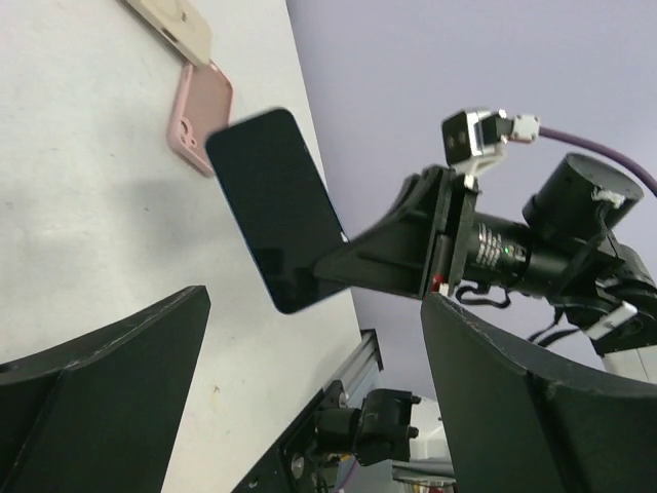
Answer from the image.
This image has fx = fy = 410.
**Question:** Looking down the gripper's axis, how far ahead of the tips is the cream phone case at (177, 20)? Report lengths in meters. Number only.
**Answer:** 0.39

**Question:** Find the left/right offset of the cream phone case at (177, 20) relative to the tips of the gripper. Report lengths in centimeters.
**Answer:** 17 to the left

